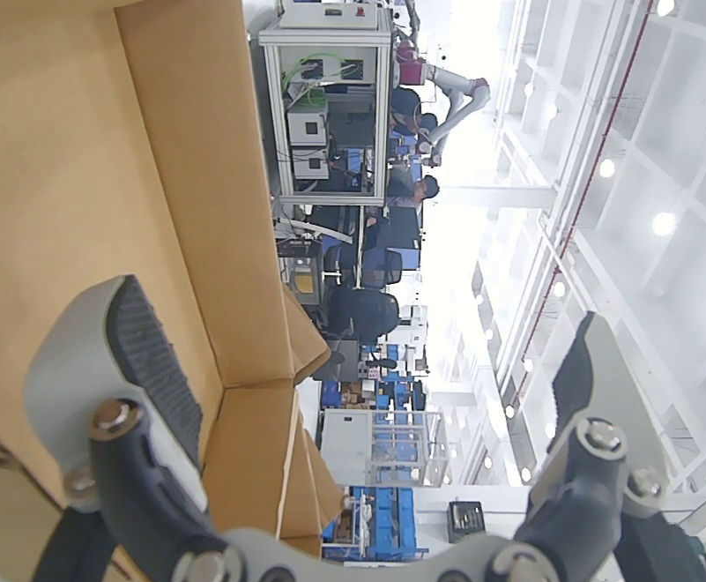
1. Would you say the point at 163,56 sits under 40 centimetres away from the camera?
yes
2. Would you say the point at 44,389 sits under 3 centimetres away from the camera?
no
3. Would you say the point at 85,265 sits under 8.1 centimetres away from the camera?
no
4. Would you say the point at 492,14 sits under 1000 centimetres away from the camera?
yes
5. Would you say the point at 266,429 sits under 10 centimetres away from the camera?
no
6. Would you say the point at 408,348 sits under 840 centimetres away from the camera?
yes
